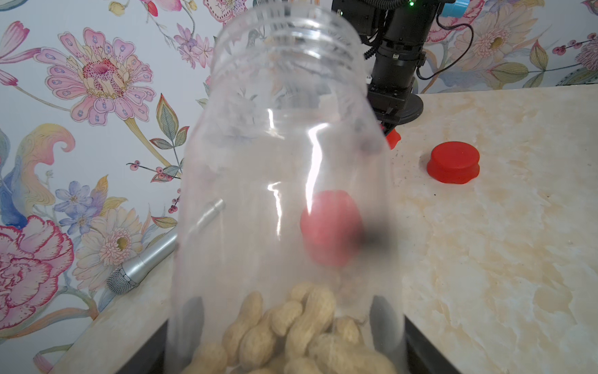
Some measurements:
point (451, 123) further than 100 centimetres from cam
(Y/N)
N

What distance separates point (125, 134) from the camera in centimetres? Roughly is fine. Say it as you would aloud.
forty centimetres

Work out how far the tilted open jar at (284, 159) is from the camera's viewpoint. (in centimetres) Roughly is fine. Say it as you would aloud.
nine centimetres

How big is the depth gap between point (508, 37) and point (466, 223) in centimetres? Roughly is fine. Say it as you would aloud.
seventeen centimetres

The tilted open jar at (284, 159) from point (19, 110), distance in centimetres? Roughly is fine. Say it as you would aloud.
forty-three centimetres

